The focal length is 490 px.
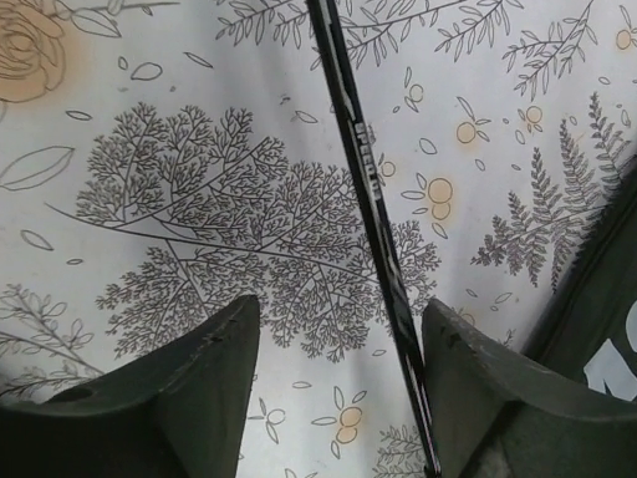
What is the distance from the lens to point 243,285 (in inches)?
6.50

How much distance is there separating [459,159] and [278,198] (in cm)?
7.3

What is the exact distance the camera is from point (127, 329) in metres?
0.155

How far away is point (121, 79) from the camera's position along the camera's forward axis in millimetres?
139

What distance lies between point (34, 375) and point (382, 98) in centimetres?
14.1

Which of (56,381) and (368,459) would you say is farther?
(368,459)

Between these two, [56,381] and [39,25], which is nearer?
[39,25]

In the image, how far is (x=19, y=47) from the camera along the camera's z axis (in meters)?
0.130

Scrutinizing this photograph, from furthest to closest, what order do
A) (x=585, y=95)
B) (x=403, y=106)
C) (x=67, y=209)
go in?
(x=585, y=95) > (x=403, y=106) > (x=67, y=209)

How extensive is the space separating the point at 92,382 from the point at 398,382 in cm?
13.9

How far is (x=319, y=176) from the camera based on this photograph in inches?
6.53

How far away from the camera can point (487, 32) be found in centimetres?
17.6

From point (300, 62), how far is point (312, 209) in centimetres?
4.8

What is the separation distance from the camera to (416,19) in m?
0.166

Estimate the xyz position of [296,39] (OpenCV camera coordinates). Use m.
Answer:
(-0.007, -0.063, 0.154)

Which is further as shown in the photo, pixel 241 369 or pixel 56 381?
pixel 56 381

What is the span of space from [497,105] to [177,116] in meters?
0.119

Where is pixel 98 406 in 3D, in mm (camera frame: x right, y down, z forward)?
(-30, 23, 67)

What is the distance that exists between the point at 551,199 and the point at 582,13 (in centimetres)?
7.6

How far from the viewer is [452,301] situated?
0.649 ft

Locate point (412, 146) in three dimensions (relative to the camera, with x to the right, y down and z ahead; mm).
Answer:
(34, -34, 176)

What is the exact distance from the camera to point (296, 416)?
0.603ft

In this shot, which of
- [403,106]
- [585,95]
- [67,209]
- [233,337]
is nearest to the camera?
[233,337]
